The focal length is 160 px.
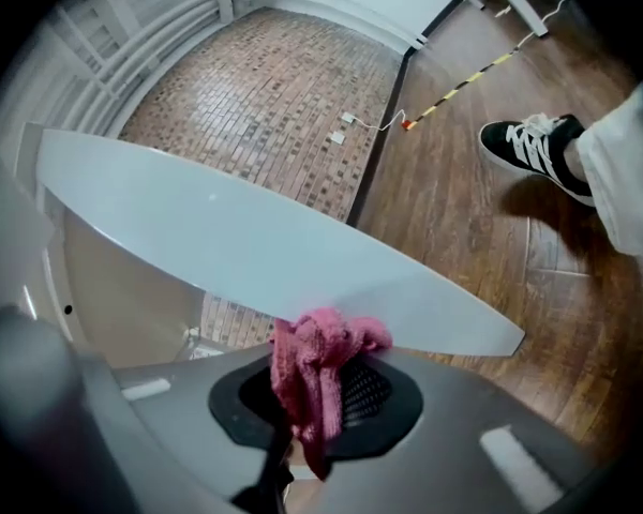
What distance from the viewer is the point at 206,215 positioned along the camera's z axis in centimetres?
7.4

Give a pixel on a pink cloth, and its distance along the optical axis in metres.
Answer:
[318,364], 0.072 metres

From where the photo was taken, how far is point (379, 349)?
3.15 inches

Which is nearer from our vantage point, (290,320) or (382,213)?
(290,320)

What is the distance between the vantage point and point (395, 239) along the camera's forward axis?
67.8 centimetres

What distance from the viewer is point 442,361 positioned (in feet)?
0.99

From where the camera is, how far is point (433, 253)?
461 millimetres

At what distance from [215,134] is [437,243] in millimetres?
1509

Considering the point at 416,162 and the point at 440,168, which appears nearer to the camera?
the point at 440,168

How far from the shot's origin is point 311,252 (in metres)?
0.08

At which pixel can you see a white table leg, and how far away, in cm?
(263, 257), 8.1 cm

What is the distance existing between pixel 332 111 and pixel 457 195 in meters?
1.26

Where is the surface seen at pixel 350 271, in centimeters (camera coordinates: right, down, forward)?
(1.6, 0.8, 8.9)

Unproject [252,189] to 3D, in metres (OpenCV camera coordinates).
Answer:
(-0.036, -0.036, 0.078)

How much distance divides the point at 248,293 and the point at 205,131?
1505 mm

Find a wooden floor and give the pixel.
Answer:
(478, 235)

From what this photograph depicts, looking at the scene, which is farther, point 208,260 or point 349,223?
point 349,223

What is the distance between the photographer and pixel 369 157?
1.17m

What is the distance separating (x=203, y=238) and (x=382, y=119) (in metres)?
1.79

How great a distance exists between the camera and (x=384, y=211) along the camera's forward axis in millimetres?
858
